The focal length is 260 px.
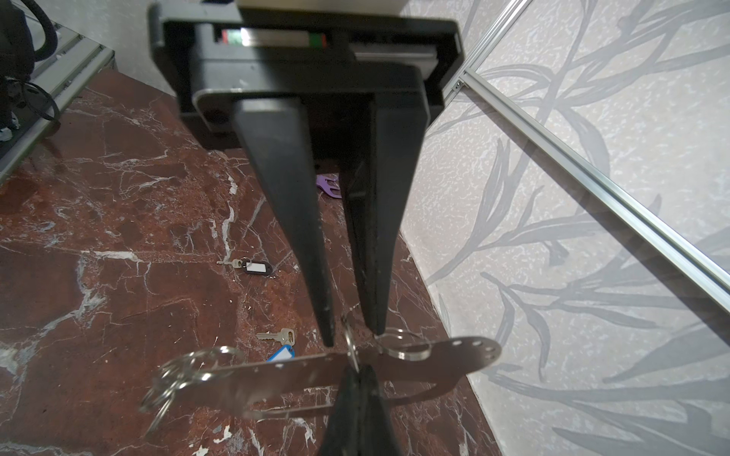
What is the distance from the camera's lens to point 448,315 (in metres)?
0.639

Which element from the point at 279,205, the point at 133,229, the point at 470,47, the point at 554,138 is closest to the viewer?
the point at 279,205

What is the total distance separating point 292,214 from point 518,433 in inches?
24.77

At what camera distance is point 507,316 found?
1.763 ft

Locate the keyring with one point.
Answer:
[283,353]

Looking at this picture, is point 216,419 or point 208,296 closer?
point 216,419

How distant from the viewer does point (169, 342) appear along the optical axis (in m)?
0.281

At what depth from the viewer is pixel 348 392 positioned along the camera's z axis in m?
0.076

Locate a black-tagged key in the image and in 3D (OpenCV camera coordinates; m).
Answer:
[253,266], at (-0.157, 0.053, 0.396)

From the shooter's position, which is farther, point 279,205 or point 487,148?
point 487,148

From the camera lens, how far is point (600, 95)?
1.597 feet

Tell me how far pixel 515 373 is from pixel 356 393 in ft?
1.893

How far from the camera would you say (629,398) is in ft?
1.272

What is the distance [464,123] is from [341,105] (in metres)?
0.738

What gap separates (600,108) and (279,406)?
0.711 metres

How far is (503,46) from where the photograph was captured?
25.91 inches

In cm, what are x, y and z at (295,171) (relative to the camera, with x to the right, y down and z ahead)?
(-1.8, -1.7, 7.8)

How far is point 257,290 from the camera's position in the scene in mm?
381

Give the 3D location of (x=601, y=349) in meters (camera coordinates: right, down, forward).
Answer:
(0.405, 0.184, 0.421)
